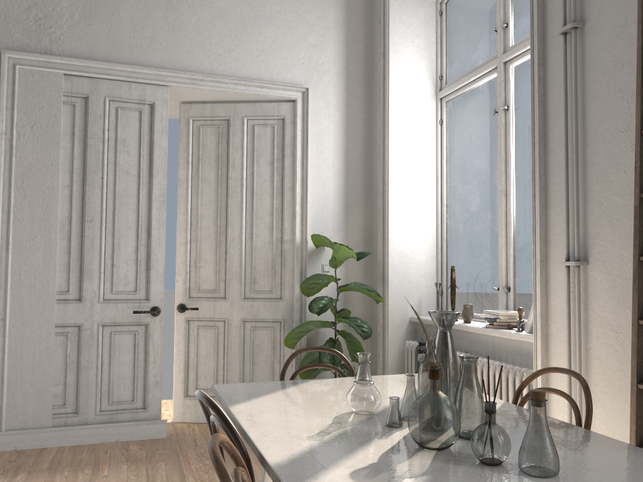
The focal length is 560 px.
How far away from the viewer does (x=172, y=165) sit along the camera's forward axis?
43.4 m

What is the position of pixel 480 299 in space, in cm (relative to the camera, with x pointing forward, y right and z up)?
(430, 122, -42)

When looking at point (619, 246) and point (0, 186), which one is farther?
point (0, 186)

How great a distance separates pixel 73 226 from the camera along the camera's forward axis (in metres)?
4.28

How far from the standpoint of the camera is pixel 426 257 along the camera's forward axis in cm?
480

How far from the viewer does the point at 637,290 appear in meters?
2.25

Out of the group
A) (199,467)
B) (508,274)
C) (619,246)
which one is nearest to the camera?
(619,246)

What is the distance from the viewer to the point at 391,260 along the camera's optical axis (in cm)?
470

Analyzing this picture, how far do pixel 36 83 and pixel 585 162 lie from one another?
3.85 metres

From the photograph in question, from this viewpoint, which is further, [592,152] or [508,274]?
[508,274]

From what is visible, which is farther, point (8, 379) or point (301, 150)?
point (301, 150)

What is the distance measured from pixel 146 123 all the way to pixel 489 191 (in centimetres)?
276

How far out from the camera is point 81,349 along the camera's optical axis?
424 centimetres

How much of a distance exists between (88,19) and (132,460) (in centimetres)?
333

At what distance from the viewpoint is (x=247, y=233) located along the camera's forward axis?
487cm

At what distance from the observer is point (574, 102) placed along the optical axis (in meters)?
2.69

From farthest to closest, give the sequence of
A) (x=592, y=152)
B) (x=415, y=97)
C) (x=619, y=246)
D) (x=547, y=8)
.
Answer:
(x=415, y=97) > (x=547, y=8) > (x=592, y=152) > (x=619, y=246)

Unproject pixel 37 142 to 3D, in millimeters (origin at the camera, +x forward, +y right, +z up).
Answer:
(4197, -2137, 777)

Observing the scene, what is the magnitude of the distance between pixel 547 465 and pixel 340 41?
172 inches

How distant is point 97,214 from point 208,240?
957 mm

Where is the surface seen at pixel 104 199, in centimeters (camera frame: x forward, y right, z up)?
(435, -170, 36)

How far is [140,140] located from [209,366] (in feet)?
6.51

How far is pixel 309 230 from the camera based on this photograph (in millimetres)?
4856
